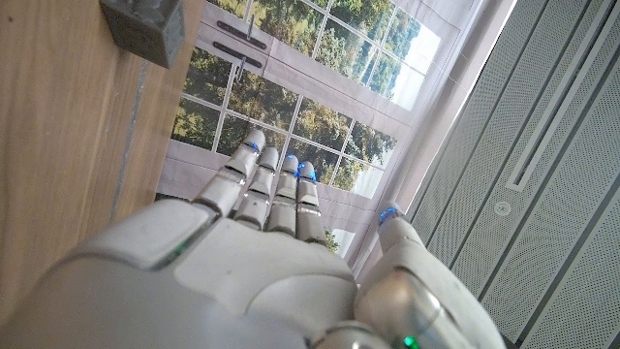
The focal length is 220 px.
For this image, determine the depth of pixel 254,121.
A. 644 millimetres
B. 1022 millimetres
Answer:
A.
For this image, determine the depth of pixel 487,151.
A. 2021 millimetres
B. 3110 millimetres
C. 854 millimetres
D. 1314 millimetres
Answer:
D.
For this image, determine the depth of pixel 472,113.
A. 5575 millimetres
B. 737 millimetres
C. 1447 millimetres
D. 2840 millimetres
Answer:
C.
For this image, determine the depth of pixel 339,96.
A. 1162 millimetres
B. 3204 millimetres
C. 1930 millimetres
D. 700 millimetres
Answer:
D.
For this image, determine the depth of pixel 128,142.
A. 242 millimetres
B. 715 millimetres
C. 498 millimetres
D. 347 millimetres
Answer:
D.
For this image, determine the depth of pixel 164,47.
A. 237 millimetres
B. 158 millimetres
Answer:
A.
